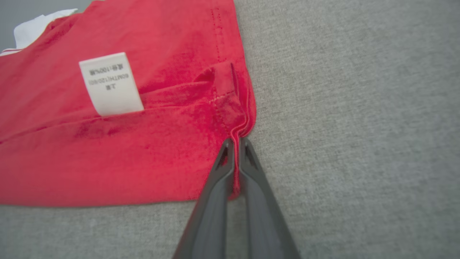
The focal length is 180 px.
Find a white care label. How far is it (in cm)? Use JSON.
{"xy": [109, 83], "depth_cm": 9.5}
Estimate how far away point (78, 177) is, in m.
0.105
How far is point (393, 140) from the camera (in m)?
0.078
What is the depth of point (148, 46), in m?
0.138
